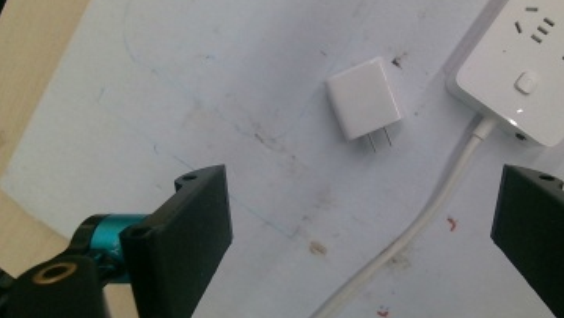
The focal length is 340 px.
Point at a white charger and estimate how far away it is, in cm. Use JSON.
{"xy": [362, 98], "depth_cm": 24.8}
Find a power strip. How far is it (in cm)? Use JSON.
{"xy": [561, 38], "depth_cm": 22.5}
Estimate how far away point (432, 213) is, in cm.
27.3
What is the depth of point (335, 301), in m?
0.294
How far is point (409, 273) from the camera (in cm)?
28.5
